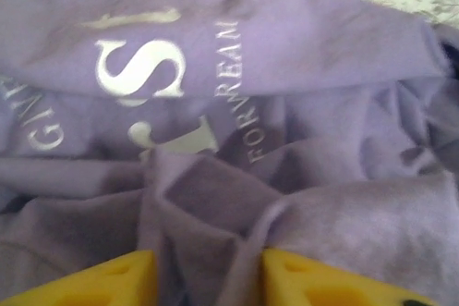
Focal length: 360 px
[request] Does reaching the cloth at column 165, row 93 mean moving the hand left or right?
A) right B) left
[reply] B
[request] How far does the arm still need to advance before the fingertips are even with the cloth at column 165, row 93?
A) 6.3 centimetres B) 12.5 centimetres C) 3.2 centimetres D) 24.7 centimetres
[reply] A
